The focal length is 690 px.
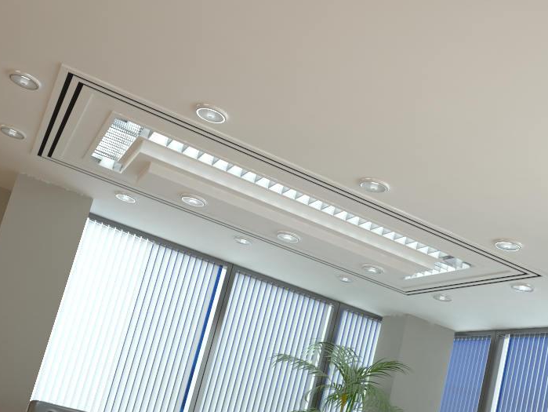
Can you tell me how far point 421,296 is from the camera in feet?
26.1

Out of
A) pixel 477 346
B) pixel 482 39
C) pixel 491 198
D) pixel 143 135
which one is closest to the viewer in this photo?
pixel 482 39

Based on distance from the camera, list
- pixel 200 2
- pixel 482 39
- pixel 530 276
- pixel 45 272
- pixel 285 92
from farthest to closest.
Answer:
pixel 45 272 > pixel 530 276 > pixel 285 92 > pixel 200 2 > pixel 482 39

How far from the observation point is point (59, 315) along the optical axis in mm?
7874

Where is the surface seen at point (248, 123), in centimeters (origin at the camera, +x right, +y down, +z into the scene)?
(-18, -55, 483)

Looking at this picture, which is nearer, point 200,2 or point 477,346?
point 200,2

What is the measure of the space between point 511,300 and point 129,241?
14.6 feet

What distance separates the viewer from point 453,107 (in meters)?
3.97

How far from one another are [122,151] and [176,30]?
90.2 inches

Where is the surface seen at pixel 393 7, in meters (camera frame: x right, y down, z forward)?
(0.54, -0.89, 3.31)

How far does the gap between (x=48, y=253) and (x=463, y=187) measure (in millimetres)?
4411

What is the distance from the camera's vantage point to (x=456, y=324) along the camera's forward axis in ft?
29.0

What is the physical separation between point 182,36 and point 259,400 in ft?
19.0

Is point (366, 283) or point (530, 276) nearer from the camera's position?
point (530, 276)

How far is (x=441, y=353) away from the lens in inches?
356

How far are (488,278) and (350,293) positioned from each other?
2.37 meters

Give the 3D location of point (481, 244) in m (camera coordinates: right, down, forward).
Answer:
(1.76, 0.33, 5.86)

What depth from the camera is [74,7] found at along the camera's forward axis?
4.02 m

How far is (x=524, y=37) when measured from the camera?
3256 mm

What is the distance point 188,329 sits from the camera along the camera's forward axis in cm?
849

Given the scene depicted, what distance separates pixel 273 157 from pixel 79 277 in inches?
150

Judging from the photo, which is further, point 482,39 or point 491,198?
point 491,198

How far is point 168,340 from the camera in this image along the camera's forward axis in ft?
27.4
